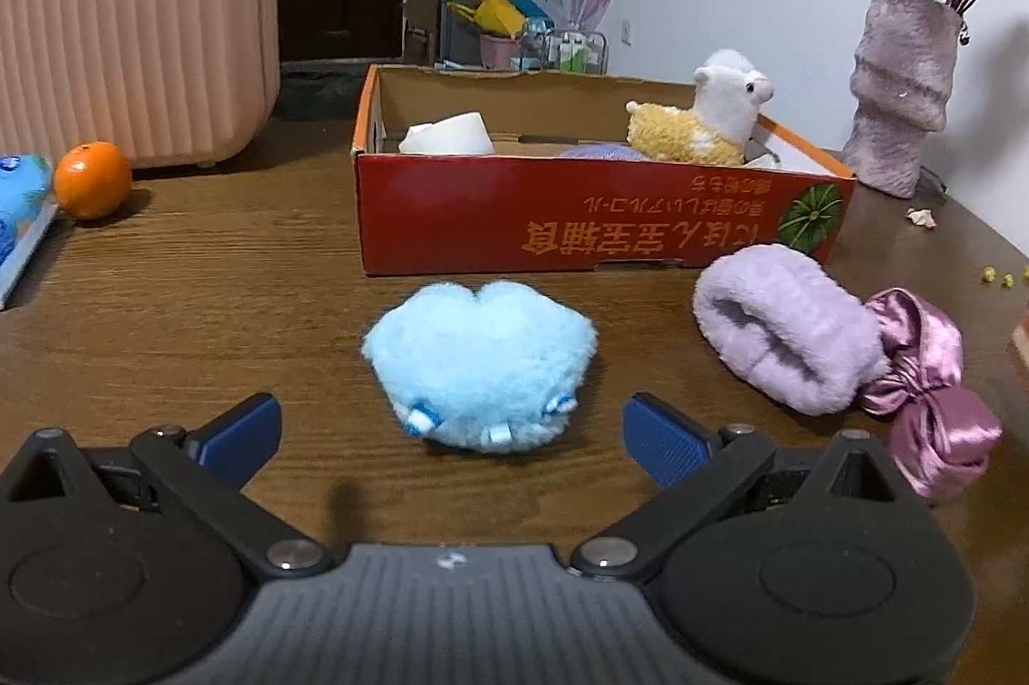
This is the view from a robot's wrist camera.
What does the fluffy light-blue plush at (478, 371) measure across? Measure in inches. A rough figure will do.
About 3 in.
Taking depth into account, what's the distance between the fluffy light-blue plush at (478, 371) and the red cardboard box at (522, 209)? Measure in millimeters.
About 114 mm.
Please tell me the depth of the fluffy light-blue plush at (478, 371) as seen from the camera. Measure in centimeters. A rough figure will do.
About 18 cm.
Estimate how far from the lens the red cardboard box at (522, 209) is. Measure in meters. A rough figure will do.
About 0.27 m.
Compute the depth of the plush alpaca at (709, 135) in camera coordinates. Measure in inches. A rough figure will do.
About 15 in.
